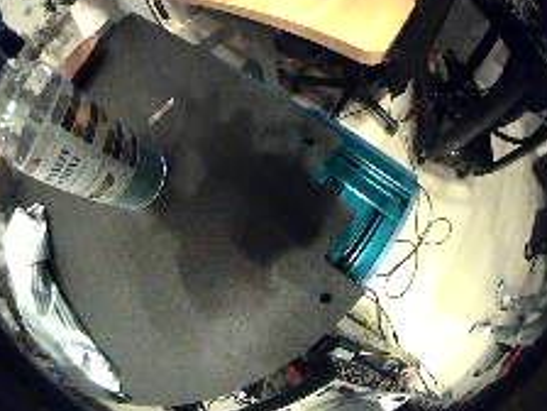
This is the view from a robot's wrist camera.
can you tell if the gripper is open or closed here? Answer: no, the gripper's fingers can't be clearly made out in this photo.
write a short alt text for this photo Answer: a wide-angle view down onto a dark grey surface with a clear bottle on it and a teal container at its edge.
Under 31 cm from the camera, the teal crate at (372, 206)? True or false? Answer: true
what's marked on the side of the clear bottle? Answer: dark patches and some lettering
